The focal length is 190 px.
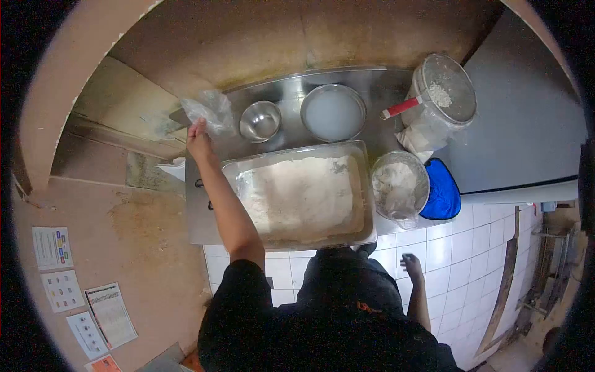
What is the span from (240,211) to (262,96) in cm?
55.7

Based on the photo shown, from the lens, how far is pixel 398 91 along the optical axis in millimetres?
723

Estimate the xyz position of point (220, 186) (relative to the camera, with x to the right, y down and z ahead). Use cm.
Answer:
(-20.2, -0.4, 43.2)

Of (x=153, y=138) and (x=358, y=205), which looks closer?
(x=358, y=205)

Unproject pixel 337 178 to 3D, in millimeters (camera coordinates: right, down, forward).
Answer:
(121, -35, 679)

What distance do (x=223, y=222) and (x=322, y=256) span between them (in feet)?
1.29

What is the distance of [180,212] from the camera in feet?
4.50

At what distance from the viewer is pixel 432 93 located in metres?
0.47

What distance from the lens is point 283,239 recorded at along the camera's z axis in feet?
2.27

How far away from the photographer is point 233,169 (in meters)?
0.74

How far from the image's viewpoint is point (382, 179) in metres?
0.65

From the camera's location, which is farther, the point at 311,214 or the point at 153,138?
the point at 153,138

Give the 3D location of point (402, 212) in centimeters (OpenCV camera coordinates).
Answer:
(33.2, 8.2, 57.6)

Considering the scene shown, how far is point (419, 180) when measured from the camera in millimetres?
595

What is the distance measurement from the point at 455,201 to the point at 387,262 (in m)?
1.06

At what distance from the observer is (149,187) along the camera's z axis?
41.00 inches

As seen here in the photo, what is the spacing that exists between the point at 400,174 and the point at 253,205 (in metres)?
0.57

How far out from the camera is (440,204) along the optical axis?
59.2 cm

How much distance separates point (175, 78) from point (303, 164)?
1.893 ft

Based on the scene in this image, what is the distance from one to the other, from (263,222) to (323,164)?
0.31m

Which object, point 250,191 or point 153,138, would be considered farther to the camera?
point 153,138
